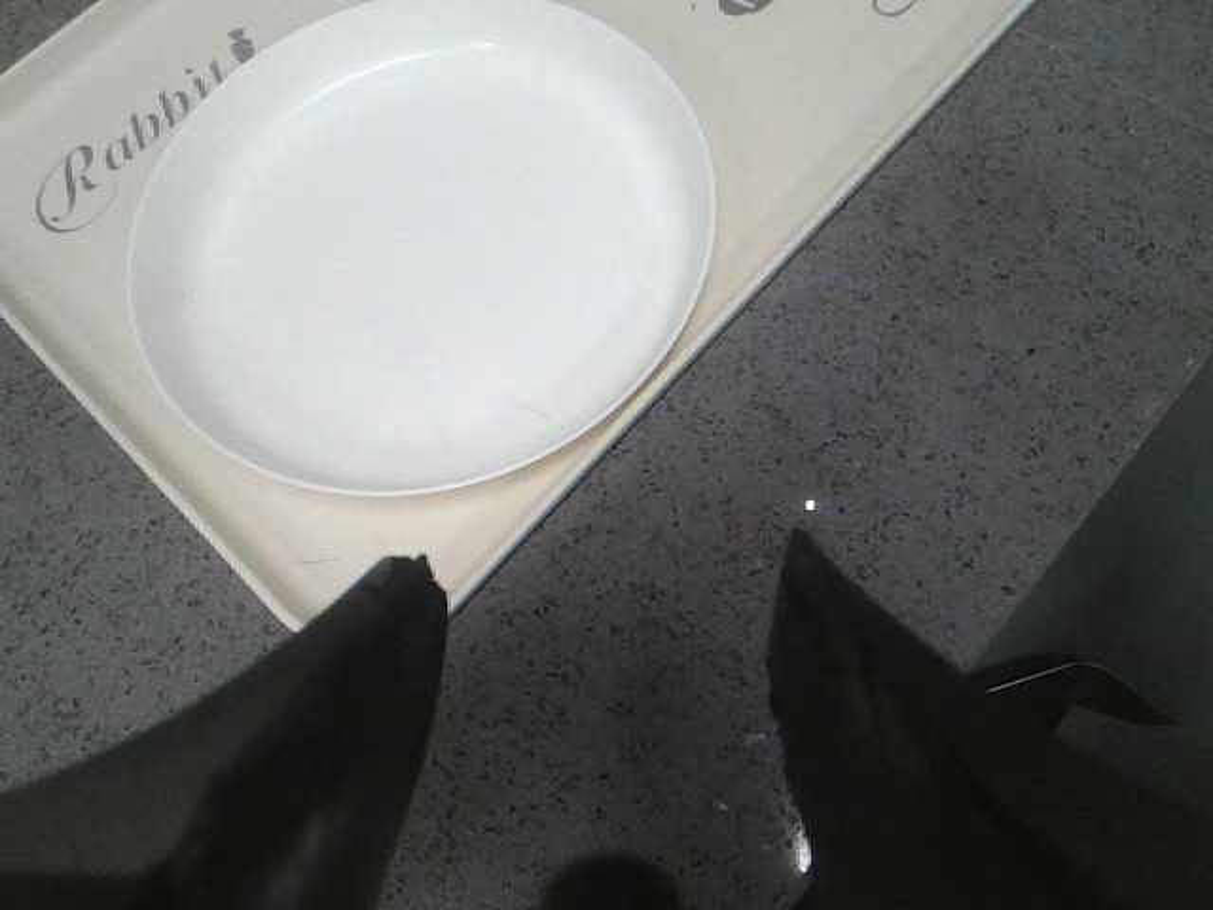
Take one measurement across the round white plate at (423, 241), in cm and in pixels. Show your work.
Actual size ≈ 18.1 cm
Edge pixels: (131, 247), (709, 247)
Apparent size = 709 - 131 = 578 px
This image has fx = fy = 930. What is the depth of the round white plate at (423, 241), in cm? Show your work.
Depth = focal length * actual size / apparent size = 930 * 18.1 / 578 = 29.1 cm
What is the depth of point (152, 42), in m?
0.357
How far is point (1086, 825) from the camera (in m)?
0.066
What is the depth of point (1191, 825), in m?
0.066
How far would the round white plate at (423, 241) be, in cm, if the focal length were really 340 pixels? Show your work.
Depth = focal length * actual size / apparent size = 340 * 18.1 / 578 = 10.6 cm
